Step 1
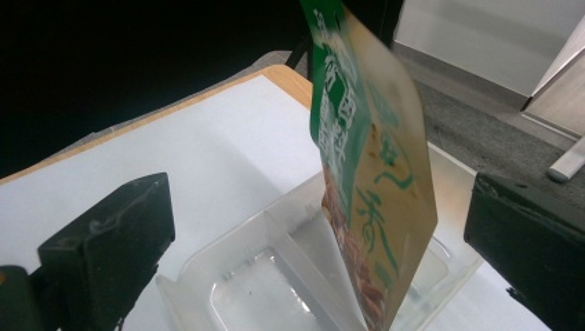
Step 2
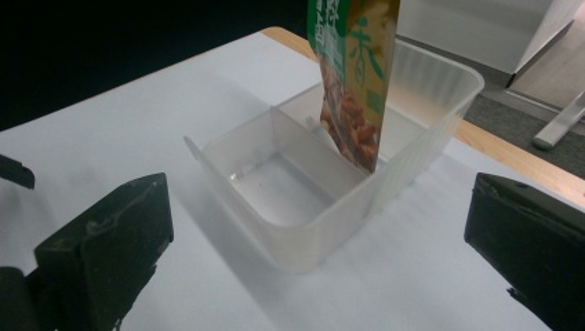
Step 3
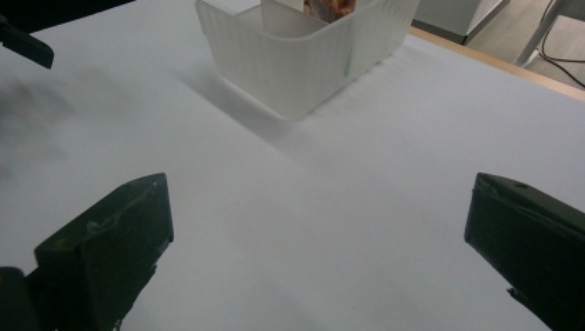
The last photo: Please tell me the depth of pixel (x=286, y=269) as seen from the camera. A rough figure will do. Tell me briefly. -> Estimated at 21 centimeters.
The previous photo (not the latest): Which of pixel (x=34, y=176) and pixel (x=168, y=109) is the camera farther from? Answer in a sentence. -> Pixel (x=168, y=109) lies farther out.
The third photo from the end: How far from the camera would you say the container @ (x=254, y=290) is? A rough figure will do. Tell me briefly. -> About 27 centimeters from the camera.
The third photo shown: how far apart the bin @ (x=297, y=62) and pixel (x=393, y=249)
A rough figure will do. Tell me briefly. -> About 16 centimeters, straight-line.
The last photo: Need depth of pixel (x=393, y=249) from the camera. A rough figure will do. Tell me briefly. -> Roughly 22 centimeters.
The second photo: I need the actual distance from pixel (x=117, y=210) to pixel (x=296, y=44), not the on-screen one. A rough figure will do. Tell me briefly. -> 50 centimeters
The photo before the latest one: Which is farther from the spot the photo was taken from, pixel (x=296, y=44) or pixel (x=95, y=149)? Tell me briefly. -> Pixel (x=296, y=44).
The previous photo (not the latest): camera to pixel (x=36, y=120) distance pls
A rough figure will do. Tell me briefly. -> Close to 40 centimeters.
